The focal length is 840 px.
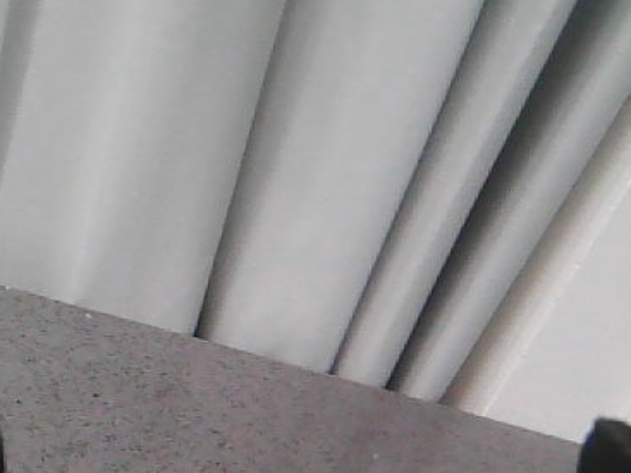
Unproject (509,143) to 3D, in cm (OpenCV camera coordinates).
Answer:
(13.8, -6.6, 60.3)

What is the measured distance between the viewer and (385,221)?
0.589m

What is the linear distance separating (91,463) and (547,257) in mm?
354

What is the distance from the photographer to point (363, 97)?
0.558 m

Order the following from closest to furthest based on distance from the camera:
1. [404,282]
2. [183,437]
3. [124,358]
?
[183,437], [124,358], [404,282]

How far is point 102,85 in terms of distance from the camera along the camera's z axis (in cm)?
56.1

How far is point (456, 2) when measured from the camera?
0.517 meters

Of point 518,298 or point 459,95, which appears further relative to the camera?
point 518,298

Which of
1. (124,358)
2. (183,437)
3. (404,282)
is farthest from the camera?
(404,282)

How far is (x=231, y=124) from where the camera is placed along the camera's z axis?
559 mm

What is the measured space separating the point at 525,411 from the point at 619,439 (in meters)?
0.602

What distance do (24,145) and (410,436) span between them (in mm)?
347

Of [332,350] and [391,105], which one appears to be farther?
[332,350]

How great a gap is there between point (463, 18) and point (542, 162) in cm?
12.6

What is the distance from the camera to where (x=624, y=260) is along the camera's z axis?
2.030ft

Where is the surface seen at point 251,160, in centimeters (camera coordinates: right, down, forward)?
(-4.5, -5.3, 58.8)

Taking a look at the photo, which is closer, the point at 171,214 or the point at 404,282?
the point at 171,214

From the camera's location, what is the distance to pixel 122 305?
61.3 cm

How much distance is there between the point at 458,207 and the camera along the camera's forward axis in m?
0.593

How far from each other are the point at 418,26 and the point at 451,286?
20.6 cm

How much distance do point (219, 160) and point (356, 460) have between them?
225 mm

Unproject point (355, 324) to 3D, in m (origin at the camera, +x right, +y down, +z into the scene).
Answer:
(0.030, 0.067, 0.640)

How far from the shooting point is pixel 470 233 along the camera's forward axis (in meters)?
0.630
